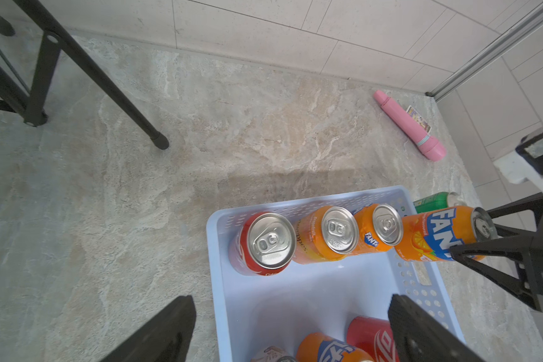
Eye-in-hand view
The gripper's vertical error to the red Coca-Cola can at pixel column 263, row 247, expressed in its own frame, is 2.4 inches down.
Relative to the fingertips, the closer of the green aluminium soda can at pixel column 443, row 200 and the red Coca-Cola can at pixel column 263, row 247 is the red Coca-Cola can.
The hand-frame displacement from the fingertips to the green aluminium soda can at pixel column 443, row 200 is 10.0 inches to the right, 3.8 inches down and 9.5 inches forward.
